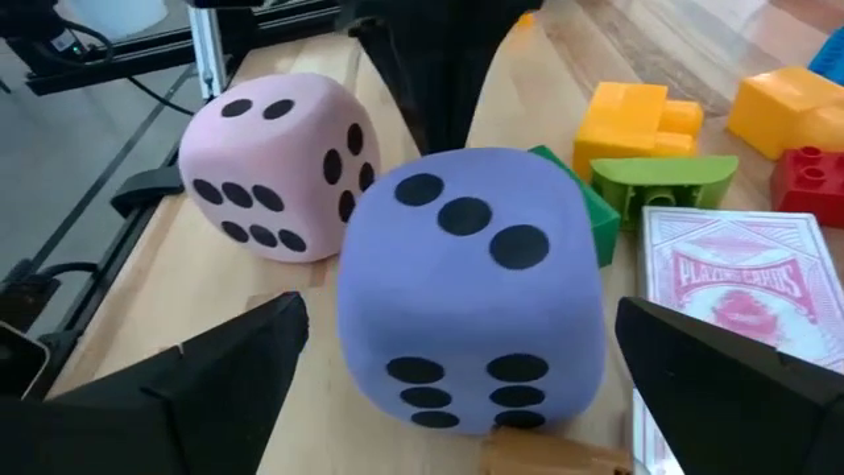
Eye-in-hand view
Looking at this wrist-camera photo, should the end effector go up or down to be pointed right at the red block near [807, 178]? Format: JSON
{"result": "up"}
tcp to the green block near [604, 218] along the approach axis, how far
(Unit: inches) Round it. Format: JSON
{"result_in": 3}
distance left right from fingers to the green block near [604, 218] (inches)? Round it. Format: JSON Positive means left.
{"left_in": -3}
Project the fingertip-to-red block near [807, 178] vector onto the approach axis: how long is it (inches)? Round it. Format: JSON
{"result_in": 4}
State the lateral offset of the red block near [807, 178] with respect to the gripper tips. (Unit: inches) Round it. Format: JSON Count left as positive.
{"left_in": -6}
